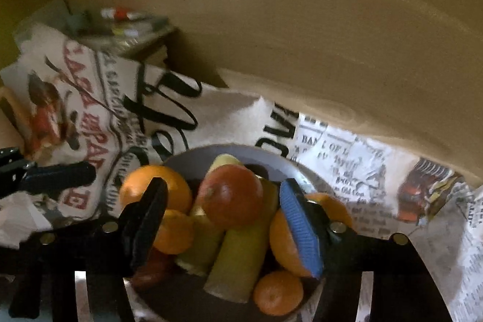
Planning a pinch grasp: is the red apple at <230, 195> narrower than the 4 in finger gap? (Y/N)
Y

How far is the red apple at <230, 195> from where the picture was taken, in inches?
~5.9 in

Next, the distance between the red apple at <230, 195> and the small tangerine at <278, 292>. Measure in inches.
~3.3 in

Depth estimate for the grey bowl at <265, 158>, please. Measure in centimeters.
~23.5 cm

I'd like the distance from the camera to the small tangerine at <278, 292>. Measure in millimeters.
~125 mm

